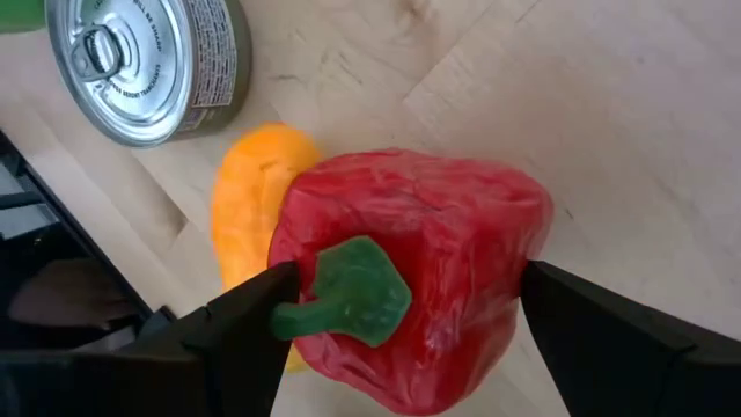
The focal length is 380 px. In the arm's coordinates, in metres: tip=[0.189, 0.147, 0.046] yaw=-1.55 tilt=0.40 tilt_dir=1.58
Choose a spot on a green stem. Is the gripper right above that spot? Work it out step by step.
Green stem: pixel (366, 292)
Where the gripper would land: (407, 272)
Error right in the picture: about -0.003 m
Error up in the picture: about 0.007 m (measured parallel to the ground, though from here the point appears below the landing spot)
Picture right, in the arm's axes = (cos(yaw), sin(yaw)) = (cos(-1.55), sin(-1.55)) = (0.021, -1.000)
Picture up, in the arm's axes = (-sin(yaw), cos(yaw)) = (1.000, 0.021)
Move = error right * picture right + error up * picture up = -0.003 * (0.021, -1.000) + 0.007 * (1.000, 0.021) = (0.007, 0.003) m
Target = tip + move = (0.189, 0.147) + (0.007, 0.003) = (0.196, 0.150) m
Distance to move = sqrt(0.007^2 + 0.003^2) = 0.008 m
Lined up (within 0.02 m)? 0.008 < 0.02, so yes
